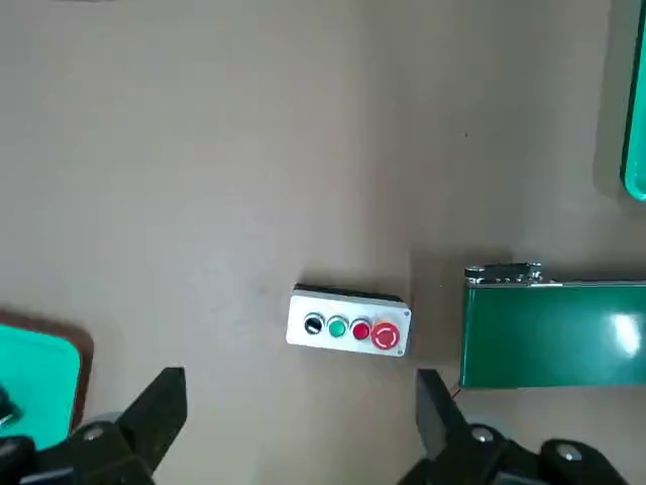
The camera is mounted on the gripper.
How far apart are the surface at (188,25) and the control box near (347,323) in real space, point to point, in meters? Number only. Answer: 0.474
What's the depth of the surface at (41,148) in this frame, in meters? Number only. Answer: 0.569
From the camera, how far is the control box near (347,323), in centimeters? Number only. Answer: 54.3
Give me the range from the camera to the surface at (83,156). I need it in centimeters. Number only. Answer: 57.2
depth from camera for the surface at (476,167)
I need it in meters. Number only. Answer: 0.585
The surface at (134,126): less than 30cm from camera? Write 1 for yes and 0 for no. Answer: 0
